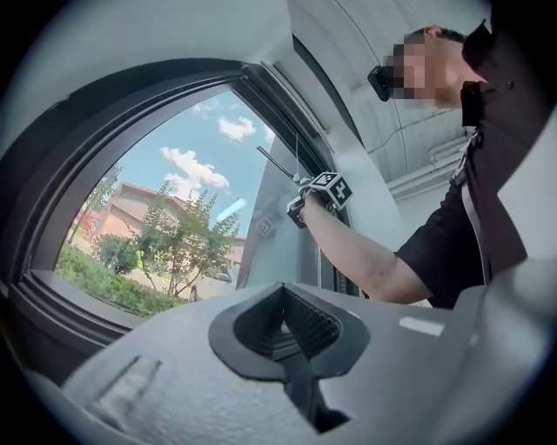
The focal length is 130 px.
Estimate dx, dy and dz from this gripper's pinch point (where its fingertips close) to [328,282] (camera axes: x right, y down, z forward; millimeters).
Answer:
(171, 182, 342)

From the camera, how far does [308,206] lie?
0.328 m

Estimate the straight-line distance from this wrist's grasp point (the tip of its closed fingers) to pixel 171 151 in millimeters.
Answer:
369

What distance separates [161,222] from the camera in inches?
8.71

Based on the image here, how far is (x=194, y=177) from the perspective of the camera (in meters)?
0.286

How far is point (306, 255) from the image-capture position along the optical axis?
0.576 metres

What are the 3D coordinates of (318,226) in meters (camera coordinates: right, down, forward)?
(0.085, 0.015, 0.288)

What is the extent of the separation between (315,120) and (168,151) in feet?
3.807

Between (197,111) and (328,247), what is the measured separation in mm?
524

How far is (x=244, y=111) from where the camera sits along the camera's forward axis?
446 mm

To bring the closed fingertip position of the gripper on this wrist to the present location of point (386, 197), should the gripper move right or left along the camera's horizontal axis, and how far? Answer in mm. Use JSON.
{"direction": "right", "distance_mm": 480}

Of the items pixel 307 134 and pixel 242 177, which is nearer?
pixel 242 177

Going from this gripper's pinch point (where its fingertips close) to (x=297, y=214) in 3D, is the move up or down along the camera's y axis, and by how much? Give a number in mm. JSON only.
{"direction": "up", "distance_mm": 68}

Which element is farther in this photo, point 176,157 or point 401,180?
point 401,180

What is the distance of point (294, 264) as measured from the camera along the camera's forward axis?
544 mm

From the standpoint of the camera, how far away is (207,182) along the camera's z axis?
313 millimetres

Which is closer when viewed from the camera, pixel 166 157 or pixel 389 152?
pixel 166 157

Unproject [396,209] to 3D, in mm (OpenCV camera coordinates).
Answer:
(493, -42, 456)

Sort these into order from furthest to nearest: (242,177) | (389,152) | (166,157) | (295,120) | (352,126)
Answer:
(389,152) > (352,126) > (295,120) > (242,177) > (166,157)

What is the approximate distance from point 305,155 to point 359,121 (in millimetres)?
1063

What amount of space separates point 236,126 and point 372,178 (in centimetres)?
68.7

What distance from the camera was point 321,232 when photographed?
0.281 meters

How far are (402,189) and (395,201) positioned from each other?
30.0 cm

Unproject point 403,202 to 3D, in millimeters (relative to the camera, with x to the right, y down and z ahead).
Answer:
(2001, -291, 1685)

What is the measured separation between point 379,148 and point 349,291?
175.7cm

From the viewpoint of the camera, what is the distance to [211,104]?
1.075ft

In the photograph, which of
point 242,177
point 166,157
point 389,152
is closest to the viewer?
point 166,157
